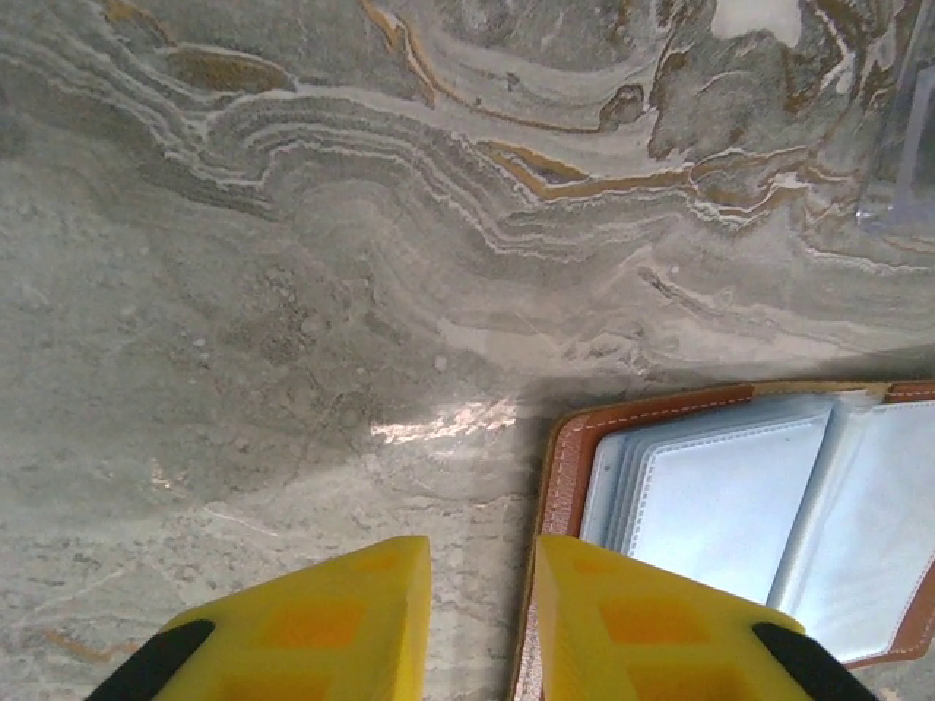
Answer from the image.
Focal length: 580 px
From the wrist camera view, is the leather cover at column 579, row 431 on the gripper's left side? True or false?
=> false
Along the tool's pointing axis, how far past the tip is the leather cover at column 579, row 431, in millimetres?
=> 32 mm
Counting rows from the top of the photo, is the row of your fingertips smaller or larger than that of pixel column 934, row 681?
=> smaller
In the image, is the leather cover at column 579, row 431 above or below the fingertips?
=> above
